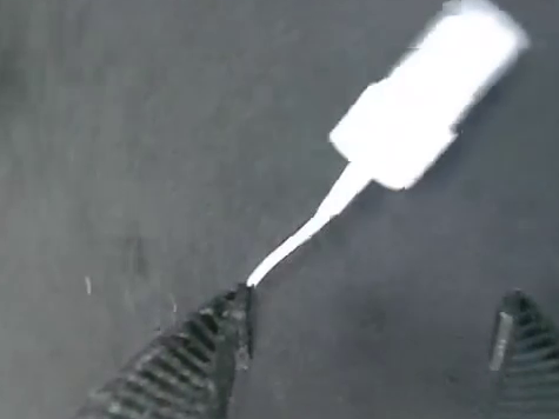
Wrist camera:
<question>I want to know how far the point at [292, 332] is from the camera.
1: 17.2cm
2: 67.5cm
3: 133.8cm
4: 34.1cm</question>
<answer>1</answer>
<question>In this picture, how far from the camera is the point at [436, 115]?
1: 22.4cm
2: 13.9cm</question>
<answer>2</answer>
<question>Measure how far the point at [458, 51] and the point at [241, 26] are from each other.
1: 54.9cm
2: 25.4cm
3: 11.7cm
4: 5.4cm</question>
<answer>4</answer>
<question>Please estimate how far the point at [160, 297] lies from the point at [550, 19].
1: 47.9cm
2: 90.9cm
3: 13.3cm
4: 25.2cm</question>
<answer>3</answer>
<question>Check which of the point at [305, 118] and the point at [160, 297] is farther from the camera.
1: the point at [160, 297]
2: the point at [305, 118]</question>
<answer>1</answer>
